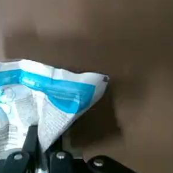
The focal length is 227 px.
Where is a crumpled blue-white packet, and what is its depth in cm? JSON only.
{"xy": [35, 102], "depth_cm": 14.2}
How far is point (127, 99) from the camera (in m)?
0.170
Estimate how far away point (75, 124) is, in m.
0.180
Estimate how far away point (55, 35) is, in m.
0.156
